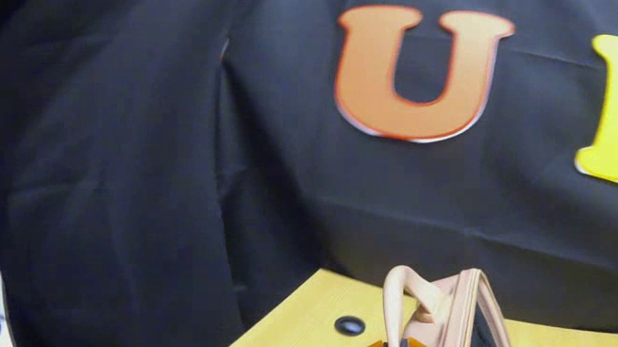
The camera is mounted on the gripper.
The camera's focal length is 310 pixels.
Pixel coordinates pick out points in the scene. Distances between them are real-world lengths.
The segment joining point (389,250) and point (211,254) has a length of 38.2 cm.
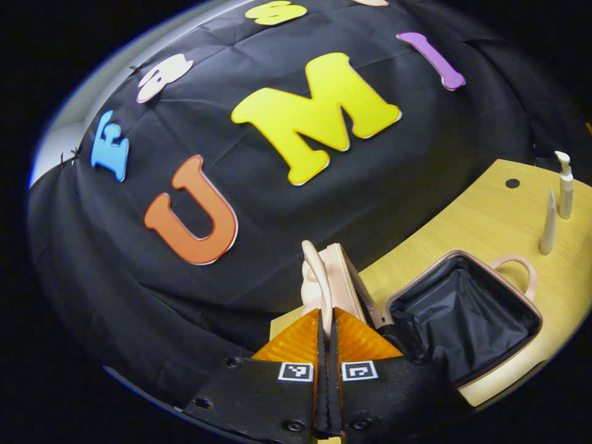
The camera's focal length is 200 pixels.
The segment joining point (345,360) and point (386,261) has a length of 51.2 cm.
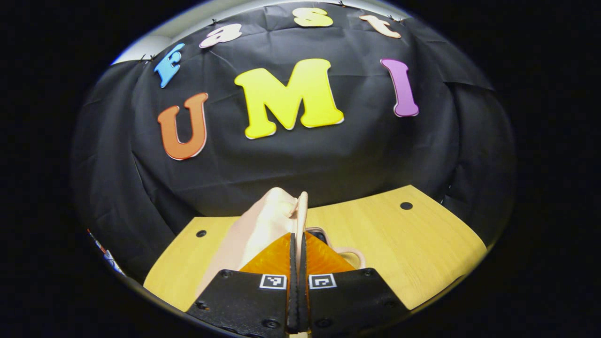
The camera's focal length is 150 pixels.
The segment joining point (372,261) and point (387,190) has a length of 37.3 cm.
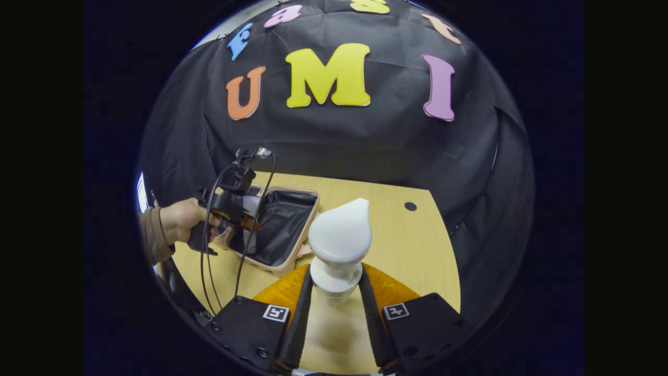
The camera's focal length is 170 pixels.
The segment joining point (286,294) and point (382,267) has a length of 40.0 cm.
